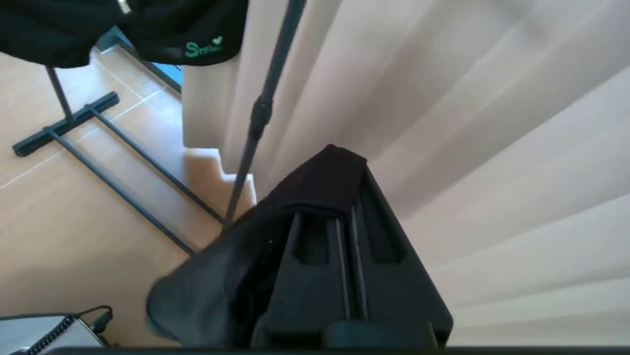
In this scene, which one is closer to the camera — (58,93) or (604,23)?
(604,23)

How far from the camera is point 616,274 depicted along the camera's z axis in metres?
0.659

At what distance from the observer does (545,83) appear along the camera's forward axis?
496 mm

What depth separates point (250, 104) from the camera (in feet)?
3.126

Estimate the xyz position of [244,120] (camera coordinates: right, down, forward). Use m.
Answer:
(-0.220, -0.180, 1.023)

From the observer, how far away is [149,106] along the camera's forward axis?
1.347 meters

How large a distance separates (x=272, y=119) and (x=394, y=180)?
1.414 ft

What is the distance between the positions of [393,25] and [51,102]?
1319 millimetres

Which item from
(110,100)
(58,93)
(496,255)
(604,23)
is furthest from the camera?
(110,100)

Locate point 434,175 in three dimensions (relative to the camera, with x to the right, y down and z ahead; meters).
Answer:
(0.281, -0.005, 0.743)

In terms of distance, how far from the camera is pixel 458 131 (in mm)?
640

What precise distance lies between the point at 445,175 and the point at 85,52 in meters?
0.828

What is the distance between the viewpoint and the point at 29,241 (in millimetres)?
1003

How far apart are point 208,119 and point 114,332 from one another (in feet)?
2.453

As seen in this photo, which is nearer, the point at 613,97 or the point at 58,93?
the point at 613,97

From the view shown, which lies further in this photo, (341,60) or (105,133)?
(105,133)

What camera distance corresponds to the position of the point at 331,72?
705mm

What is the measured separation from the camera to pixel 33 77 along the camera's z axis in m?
1.237

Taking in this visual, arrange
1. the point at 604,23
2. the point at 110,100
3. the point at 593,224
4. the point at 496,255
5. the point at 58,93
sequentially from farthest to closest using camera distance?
the point at 110,100
the point at 58,93
the point at 496,255
the point at 593,224
the point at 604,23

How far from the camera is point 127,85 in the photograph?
1.354m

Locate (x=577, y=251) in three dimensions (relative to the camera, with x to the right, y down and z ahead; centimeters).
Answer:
(56.0, 15.9, 67.1)

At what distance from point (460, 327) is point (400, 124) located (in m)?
0.868

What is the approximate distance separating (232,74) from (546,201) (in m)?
0.816
